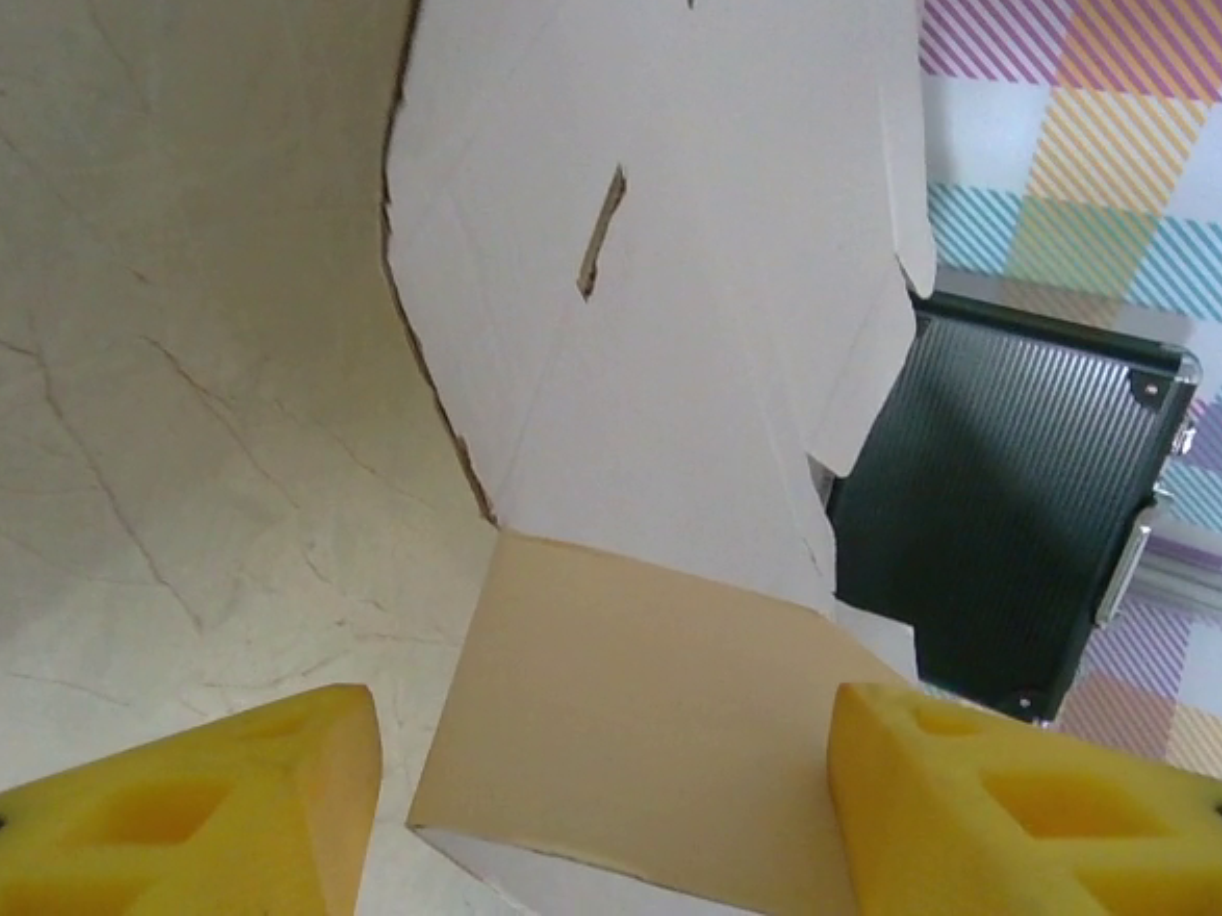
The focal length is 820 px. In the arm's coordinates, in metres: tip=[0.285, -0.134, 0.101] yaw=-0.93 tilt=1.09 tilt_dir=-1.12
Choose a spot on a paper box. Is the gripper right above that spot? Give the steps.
Paper box: at (629, 758)
Where the gripper would land: (127, 503)
Gap right in the image: about 0.002 m
Gap up in the image: about -0.006 m
Image right, in the arm's axes = (cos(yaw), sin(yaw)) = (cos(-0.93), sin(-0.93)) = (0.598, -0.802)
Image up, in the arm's axes = (-sin(yaw), cos(yaw)) = (0.802, 0.598)
Move = gap right * image right + gap up * image up = 0.002 * (0.598, -0.802) + (-0.006) * (0.802, 0.598) = (-0.004, -0.005) m
Goal = tip + move = (0.285, -0.134) + (-0.004, -0.005) = (0.281, -0.139) m
Length of the move = sqrt((-0.004)^2 + (-0.005)^2) = 0.006 m
Lined up (within 0.02 m)? 0.006 < 0.02, so yes
